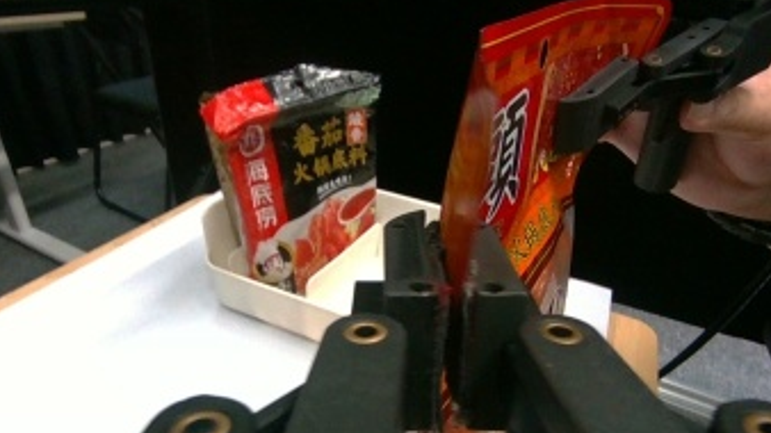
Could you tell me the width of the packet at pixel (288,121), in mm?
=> 134 millimetres wide.
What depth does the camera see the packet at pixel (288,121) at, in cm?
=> It's about 38.6 centimetres away.
